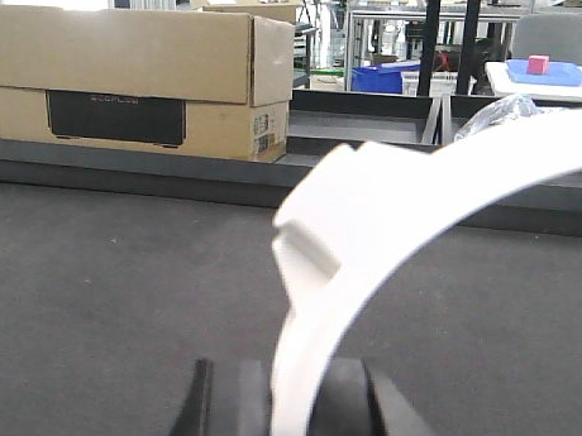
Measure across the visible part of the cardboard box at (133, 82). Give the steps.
Physical size ≈ 21.2 cm
Opposite edges: (131, 148), (137, 11)
Size in pixels = √((137 − 131)² + (148 − 11)²) = 137 px
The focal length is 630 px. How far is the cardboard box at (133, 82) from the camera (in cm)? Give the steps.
Depth = focal length × physical size / size in pixels = 630 × 21.2 / 137 = 97.5 cm
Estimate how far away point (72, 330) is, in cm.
68.7
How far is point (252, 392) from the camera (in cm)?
9.8
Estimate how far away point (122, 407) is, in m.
0.58
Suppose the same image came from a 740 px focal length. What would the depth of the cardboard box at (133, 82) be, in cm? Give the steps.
Depth = focal length × physical size / size in pixels = 740 × 21.2 / 137 = 114.5 cm
